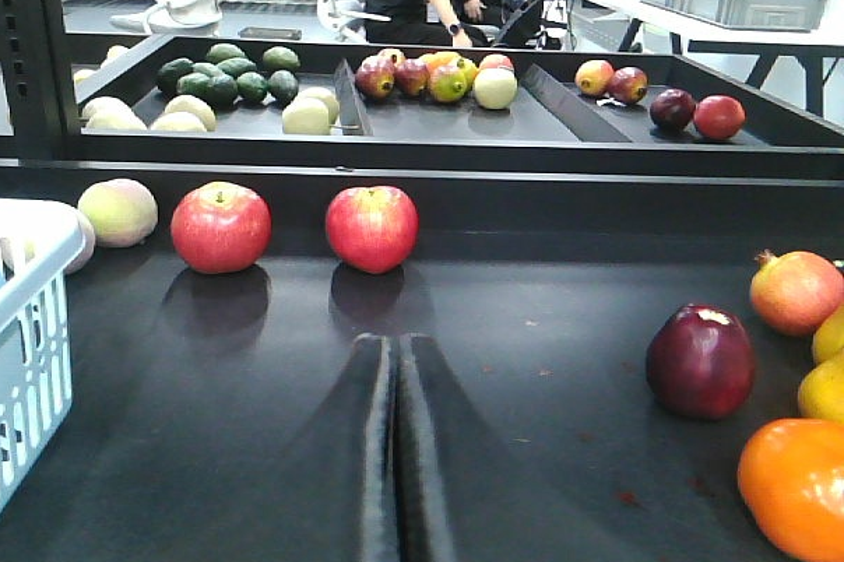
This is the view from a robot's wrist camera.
Counting only the direction the gripper points, the basket near (10, 355) is ahead of the jaw tips by 251mm.
Taken left-right from the claw, the basket near (10, 355) is located 220mm left.
